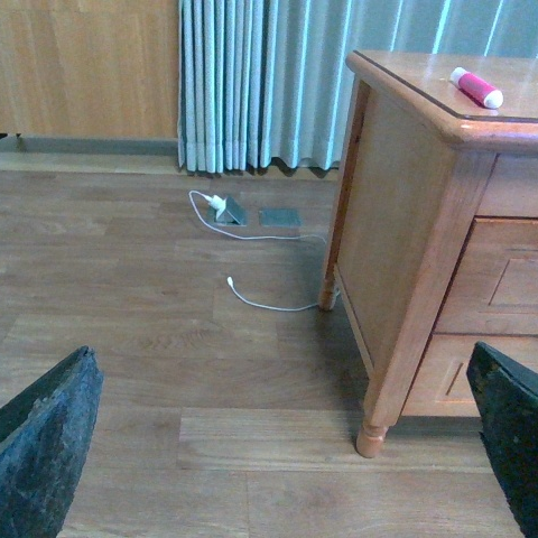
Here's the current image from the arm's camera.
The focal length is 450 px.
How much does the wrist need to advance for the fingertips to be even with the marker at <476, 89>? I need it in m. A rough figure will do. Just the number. 0.37
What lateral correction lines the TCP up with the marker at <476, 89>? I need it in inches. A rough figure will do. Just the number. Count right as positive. +9
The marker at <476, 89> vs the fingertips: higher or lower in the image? higher
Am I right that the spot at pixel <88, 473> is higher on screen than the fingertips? no
